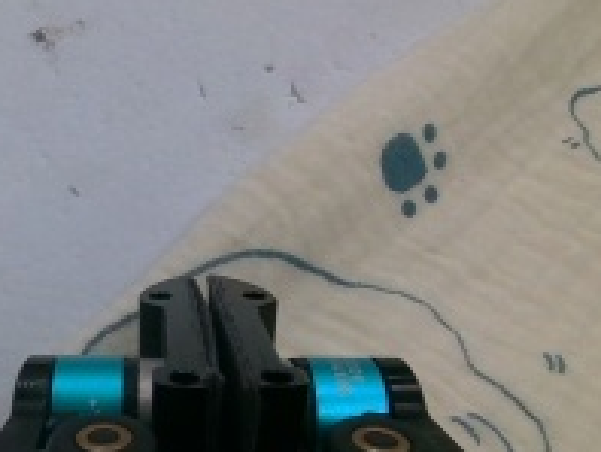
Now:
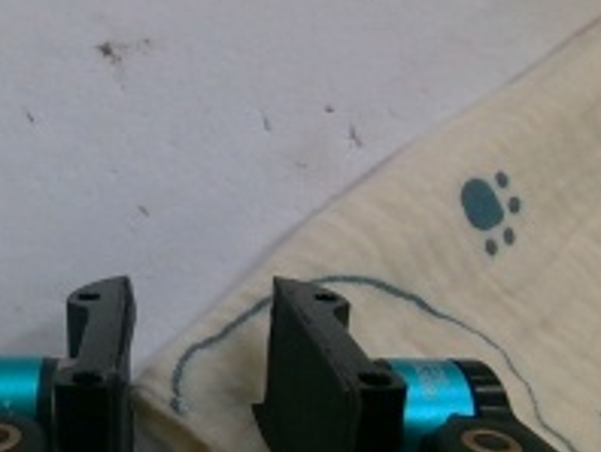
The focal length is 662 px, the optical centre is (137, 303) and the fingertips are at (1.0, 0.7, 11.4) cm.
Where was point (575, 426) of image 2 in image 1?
[512, 371]
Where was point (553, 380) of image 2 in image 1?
[489, 327]
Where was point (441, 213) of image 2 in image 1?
[358, 178]
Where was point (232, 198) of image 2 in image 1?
[164, 170]
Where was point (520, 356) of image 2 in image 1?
[449, 307]
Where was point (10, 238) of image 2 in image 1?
out of view
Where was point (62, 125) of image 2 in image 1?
out of view
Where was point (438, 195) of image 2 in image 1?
[358, 157]
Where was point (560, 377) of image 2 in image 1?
[496, 323]
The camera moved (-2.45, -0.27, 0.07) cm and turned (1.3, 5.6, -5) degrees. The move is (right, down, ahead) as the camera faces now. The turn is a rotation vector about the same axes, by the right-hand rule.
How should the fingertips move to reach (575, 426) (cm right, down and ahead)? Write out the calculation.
Same point in image 1: (512, 371)
Lens distortion: small
Corrected for the turn = (512, 371) rotated by (-1.3, -5.6, 5) degrees = (424, 411)
Parallax in x = 424 − 575 = -151 px
Pixels from centre = 424 − 137 = 287 px
Depth = (focal length × move right − pixels from centre × move ahead) ÷ parallax = (662 × (-2.45) − 287 × 0.07) ÷ (-151) = (-1621.9 − 20.09) ÷ (-151) = -1641.99 ÷ (-151) = 10.9 cm
Right of the camera = (x − centre x) × depth ÷ focal length = (575 − 137) × 10.9 ÷ 662 = 7.2 cm
Down from the camera = (y − centre y) × depth ÷ focal length = (426 − 303) × 10.9 ÷ 662 = 2.0 cm
Offset = (right, down, depth) − fingertips = (7.2, 2.0, 10.9) − (1.0, 0.7, 11.4) = (6.2, 1.3, -0.5) cm
Between the fingers? no
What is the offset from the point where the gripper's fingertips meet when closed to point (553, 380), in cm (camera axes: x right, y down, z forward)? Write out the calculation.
Same point in image 1: (489, 327)
Lens distortion: small
Corrected for the turn = (489, 327) rotated by (-1.3, -5.6, 5) degrees = (407, 367)
Parallax in x = 407 − 553 = -146 px
Pixels from centre = 407 − 137 = 270 px
Depth = (focal length × move right − pixels from centre × move ahead) ÷ parallax = (662 × (-2.45) − 270 × 0.07) ÷ (-146) = (-1621.9 − 18.9) ÷ (-146) = -1640.8 ÷ (-146) = 11.2 cm
Right of the camera = (x − centre x) × depth ÷ focal length = (553 − 137) × 11.2 ÷ 662 = 7.0 cm
Down from the camera = (y − centre y) × depth ÷ focal length = (380 − 303) × 11.2 ÷ 662 = 1.3 cm
Offset = (right, down, depth) − fingertips = (7.0, 1.3, 11.2) − (1.0, 0.7, 11.4) = (6.0, 0.6, -0.2) cm
Between the fingers? no
